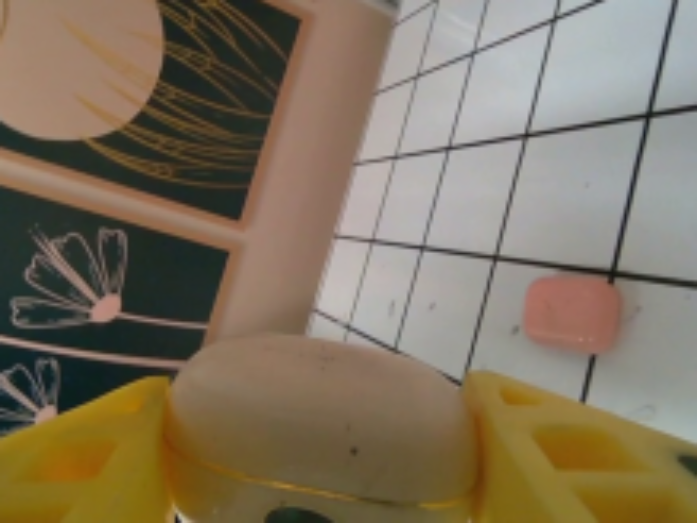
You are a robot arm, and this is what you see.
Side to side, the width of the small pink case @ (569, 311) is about 5.5 centimeters.
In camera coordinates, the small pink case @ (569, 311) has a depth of 29.7 centimeters.
